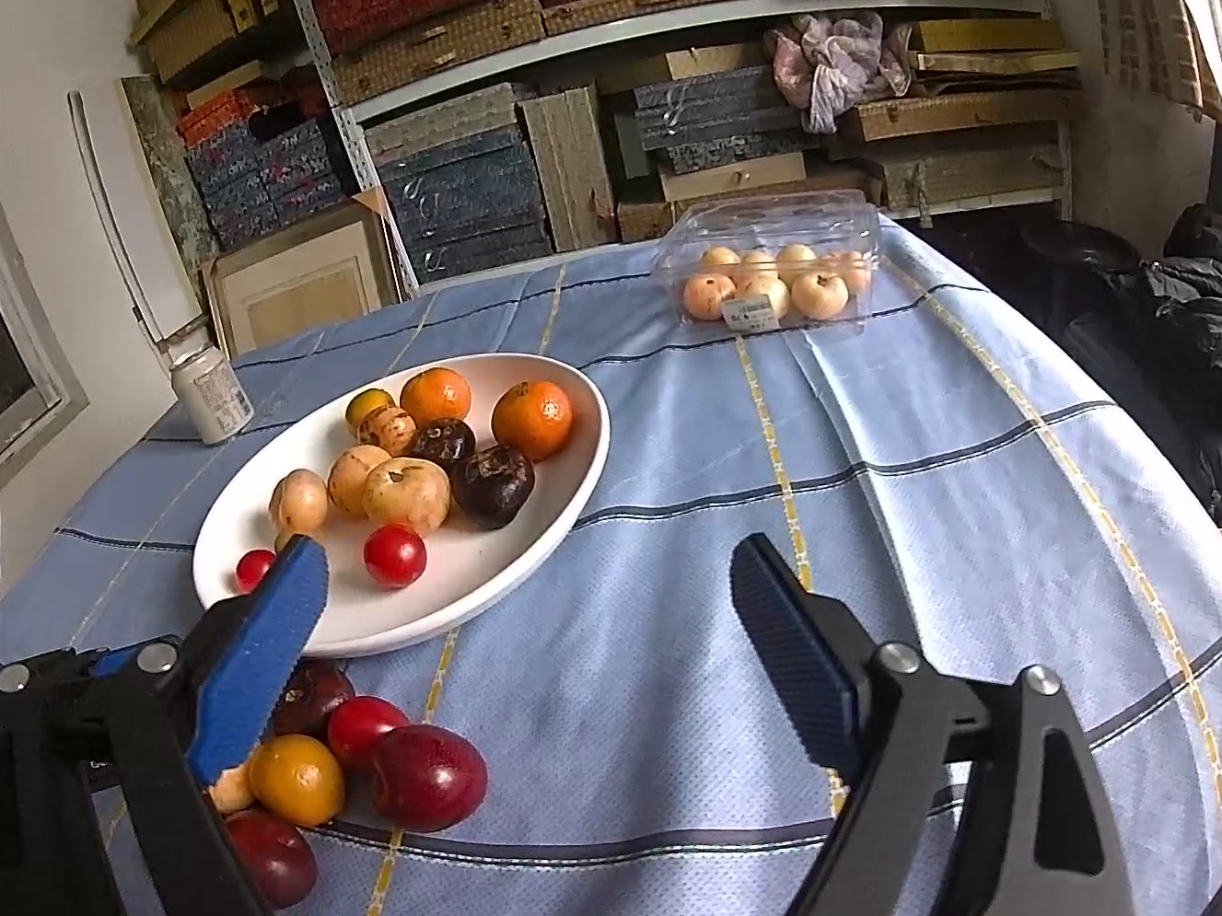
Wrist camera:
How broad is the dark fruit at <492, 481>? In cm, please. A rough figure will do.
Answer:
4 cm.
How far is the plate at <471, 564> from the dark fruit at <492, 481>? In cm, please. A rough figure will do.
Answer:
4 cm.
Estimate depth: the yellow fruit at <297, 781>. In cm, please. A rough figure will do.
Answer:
16 cm.
